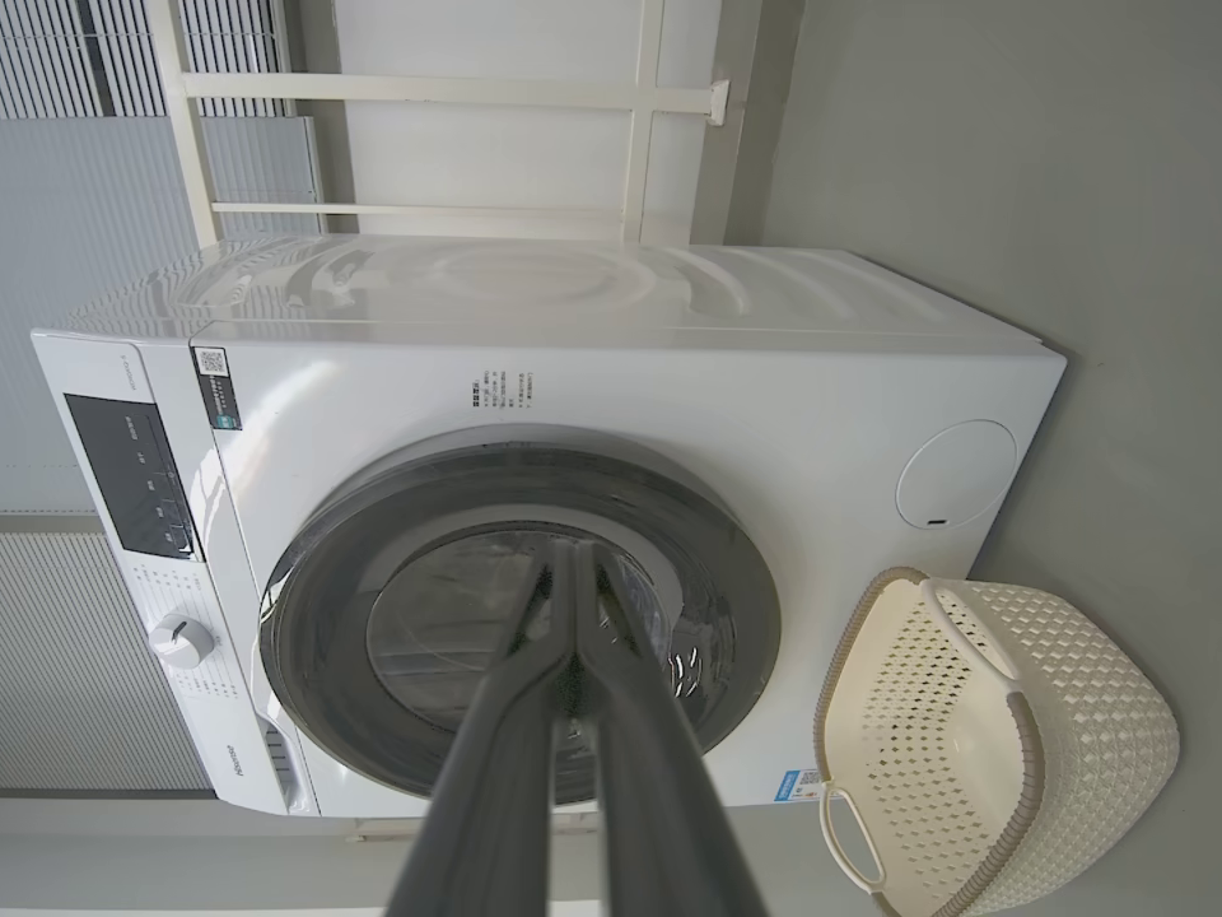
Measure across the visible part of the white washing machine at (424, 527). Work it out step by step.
Real size ~ 73.8 cm
Endpoints: (106, 527), (988, 527)
Apparent size = 988 - 106 = 882 px
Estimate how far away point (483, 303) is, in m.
0.50
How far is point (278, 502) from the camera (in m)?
0.48
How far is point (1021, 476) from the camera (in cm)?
52.3
